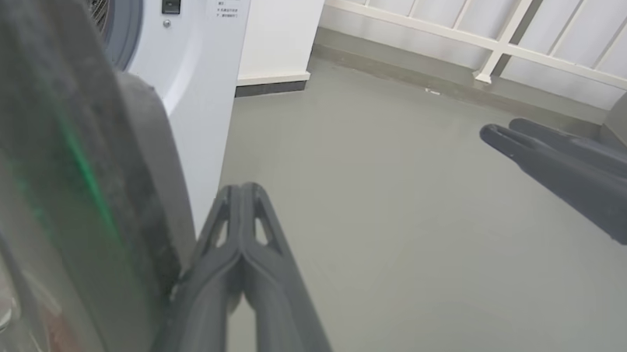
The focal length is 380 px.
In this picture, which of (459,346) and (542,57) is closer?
(459,346)

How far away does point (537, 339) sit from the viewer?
2.745ft

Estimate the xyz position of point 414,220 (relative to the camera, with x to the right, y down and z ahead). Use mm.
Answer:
(253, 114, 1032)

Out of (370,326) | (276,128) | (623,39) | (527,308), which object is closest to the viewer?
(370,326)

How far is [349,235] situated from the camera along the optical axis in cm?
91.6

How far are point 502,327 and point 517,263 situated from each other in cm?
23.2

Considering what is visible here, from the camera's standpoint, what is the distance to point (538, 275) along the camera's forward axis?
3.269 ft

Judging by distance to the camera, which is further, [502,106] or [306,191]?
[502,106]

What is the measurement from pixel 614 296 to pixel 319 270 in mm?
749

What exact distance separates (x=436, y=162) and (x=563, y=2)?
3.173 feet

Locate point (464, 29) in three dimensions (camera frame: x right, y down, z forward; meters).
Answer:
(0.671, -0.662, 1.816)

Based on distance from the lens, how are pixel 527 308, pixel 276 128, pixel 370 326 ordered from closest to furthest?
pixel 370 326, pixel 527 308, pixel 276 128

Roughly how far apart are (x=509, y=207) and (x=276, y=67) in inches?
33.35

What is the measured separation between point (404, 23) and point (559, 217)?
3.533 feet

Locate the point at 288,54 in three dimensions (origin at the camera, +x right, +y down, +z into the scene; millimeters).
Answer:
(-91, -426, 1330)

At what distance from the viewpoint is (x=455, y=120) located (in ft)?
5.232

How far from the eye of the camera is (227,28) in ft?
1.504

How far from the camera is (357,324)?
736 millimetres

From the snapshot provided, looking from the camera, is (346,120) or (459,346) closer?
(459,346)

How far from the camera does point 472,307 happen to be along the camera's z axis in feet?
2.799

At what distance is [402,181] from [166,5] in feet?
2.885

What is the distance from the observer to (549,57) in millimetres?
1789

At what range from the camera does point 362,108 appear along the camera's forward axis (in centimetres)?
146.5
